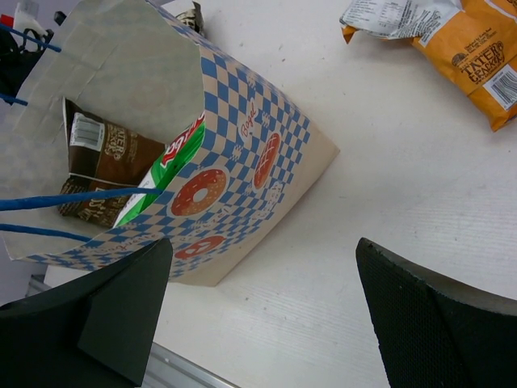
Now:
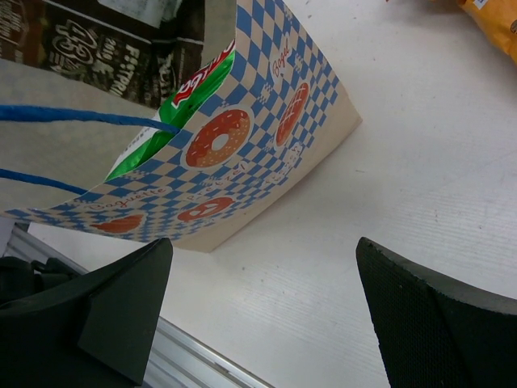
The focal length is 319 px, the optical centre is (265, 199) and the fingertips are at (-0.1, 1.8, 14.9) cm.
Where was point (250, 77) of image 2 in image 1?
[220, 144]
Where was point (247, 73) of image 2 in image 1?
[217, 142]
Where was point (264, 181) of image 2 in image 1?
[250, 218]
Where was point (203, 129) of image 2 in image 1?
[183, 188]
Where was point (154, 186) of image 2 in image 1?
[147, 232]
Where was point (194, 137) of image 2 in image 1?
[176, 194]
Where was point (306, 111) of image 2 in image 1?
[281, 154]
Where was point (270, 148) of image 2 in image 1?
[249, 192]
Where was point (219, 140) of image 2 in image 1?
[199, 194]
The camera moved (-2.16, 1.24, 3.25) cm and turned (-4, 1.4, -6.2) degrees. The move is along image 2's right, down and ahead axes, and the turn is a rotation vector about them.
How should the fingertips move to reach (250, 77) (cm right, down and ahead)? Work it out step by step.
Match in image 1: (220, 144)
Lens distortion: small
With the camera's turn undone = (220, 144) rotated by (4, -1.4, 6.2) degrees = (219, 115)
Parallax in y = 115 - 77 = 38 px
Pixels from centre = 115 - 199 = -84 px
Depth = (focal length * move down - pixels from centre * move ahead) / parallax = (319 * 1.24 - (-84) * 3.25) / 38 = (395.56 - (-273)) / 38 = 668.56 / 38 = 17.6 cm
Right of the camera = (x - centre x) * depth / focal length = (250 - 265) * 17.6 / 319 = -0.8 cm
Down from the camera = (y - centre y) * depth / focal length = (77 - 199) * 17.6 / 319 = -6.7 cm
Offset = (right, down, depth) - fingertips = (-0.8, -6.7, 17.6) - (-0.1, 1.8, 14.9) = (-0.7, -8.5, 2.7) cm
Between the fingers? no
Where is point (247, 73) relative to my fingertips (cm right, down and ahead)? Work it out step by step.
Match in image 1: (217, 142)
Lens distortion: small
With the camera's turn undone = (217, 142) rotated by (4, -1.4, 6.2) degrees = (216, 113)
Parallax in y = 113 - 73 = 40 px
Pixels from centre = 113 - 199 = -86 px
Depth = (focal length * move down - pixels from centre * move ahead) / parallax = (319 * 1.24 - (-86) * 3.25) / 40 = (395.56 - (-279.5)) / 40 = 675.06 / 40 = 16.9 cm
Right of the camera = (x - centre x) * depth / focal length = (247 - 265) * 16.9 / 319 = -1.0 cm
Down from the camera = (y - centre y) * depth / focal length = (73 - 199) * 16.9 / 319 = -6.7 cm
Offset = (right, down, depth) - fingertips = (-1.0, -6.7, 16.9) - (-0.1, 1.8, 14.9) = (-0.9, -8.5, 2.0) cm
Between the fingers? no
